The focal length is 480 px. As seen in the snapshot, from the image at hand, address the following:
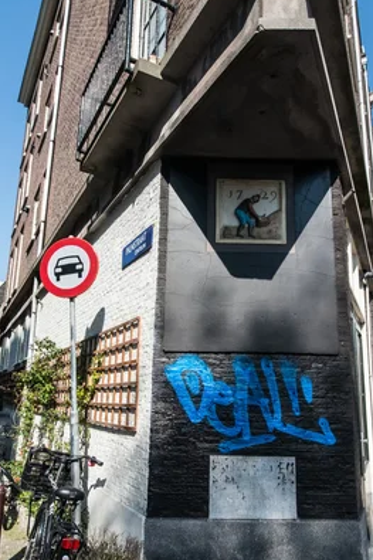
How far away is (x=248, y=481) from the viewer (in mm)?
4200

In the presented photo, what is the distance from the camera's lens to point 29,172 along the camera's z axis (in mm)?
18159

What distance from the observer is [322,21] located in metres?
4.18

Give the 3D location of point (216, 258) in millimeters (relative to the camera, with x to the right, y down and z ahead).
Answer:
(295, -208, 4756)

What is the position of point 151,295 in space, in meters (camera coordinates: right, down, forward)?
(-0.36, 0.16, 4.94)

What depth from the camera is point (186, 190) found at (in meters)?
5.00

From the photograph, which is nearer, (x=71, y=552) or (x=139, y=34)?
(x=71, y=552)

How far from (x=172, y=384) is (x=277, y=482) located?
4.14 ft

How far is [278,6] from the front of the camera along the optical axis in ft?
12.2

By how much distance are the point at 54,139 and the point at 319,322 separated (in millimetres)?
10973

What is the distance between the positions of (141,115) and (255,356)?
10.2 ft

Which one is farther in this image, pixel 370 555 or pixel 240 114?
pixel 370 555

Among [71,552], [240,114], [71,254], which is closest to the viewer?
[71,552]

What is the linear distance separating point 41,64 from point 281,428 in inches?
730

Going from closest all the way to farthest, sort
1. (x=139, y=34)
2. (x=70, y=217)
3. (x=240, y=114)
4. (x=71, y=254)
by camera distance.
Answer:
1. (x=240, y=114)
2. (x=71, y=254)
3. (x=139, y=34)
4. (x=70, y=217)

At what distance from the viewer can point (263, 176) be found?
4.91 meters

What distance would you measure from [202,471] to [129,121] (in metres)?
3.98

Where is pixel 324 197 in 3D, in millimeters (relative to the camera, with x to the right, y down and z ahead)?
(1403, -837, 4912)

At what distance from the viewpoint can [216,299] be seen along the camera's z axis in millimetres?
4650

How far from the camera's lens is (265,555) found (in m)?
4.01

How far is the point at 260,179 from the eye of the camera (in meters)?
4.91

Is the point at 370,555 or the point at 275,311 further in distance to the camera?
the point at 370,555

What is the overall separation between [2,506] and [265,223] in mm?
4239
